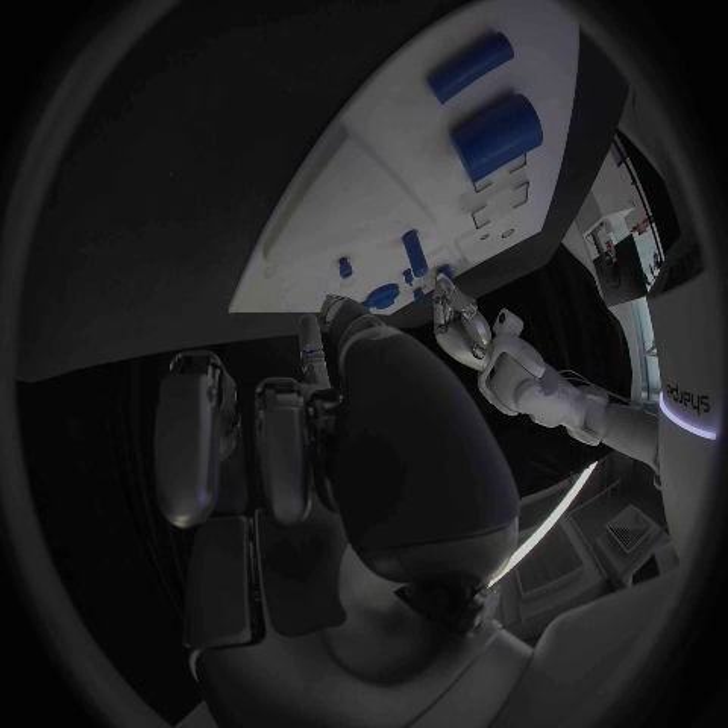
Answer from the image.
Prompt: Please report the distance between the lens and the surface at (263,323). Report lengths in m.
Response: About 0.310m.

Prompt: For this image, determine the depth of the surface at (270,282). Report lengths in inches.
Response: About 8.4in.

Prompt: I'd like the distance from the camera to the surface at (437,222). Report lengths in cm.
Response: About 20.5cm.

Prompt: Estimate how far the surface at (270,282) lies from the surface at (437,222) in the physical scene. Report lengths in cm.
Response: About 20.1cm.

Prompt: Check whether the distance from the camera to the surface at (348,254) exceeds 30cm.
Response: Nope.

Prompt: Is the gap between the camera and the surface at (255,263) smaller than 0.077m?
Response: Nope.

